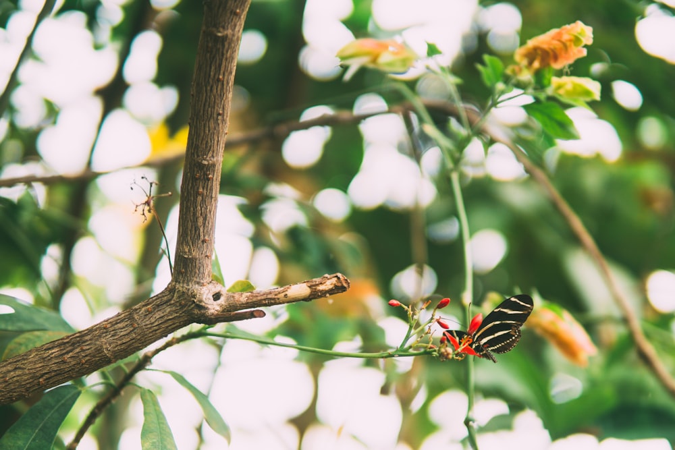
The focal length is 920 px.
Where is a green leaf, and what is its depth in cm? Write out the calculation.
Location: (204, 406)
Edge pixels: (169, 370), (229, 439)
Apparent span = √((229 − 169)² + (439 − 370)²) = 91 px
Physical span ≈ 5.7 cm
Distance from the camera = focal length × physical span ÷ apparent span = 920 × 5.7 ÷ 91 = 57.6 cm
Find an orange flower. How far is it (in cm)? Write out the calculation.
Location: (555, 47)
Edge pixels: (517, 62), (592, 33)
Apparent span = √((592 − 517)² + (62 − 33)²) = 80 px
Physical span ≈ 5.3 cm
Distance from the camera = focal length × physical span ÷ apparent span = 920 × 5.3 ÷ 80 = 61.0 cm
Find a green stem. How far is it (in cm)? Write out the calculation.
Location: (322, 351)
Edge pixels: (200, 333), (431, 353)
Apparent span = √((431 − 200)² + (353 − 333)²) = 232 px
Physical span ≈ 12.4 cm
Distance from the camera = focal length × physical span ÷ apparent span = 920 × 12.4 ÷ 232 = 49.2 cm
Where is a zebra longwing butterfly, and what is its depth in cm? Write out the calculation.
Location: (495, 329)
Edge pixels: (455, 353), (533, 303)
Apparent span = √((533 − 455)² + (353 − 303)²) = 93 px
Physical span ≈ 5.3 cm
Distance from the camera = focal length × physical span ÷ apparent span = 920 × 5.3 ÷ 93 = 52.4 cm
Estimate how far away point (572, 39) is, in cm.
58.6
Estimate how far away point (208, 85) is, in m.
0.47
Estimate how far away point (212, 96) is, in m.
0.47
